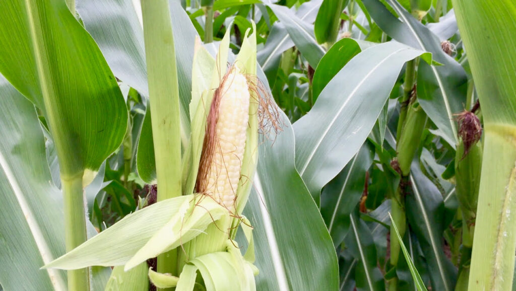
larger camera distance the surface at (x=136, y=32) or the broad green leaf at (x=143, y=234): surface at (x=136, y=32)
distance from camera to the surface at (x=116, y=245) (cm): 58.0
camera-to-corn cob at (x=224, y=140) distance (cm): 64.8
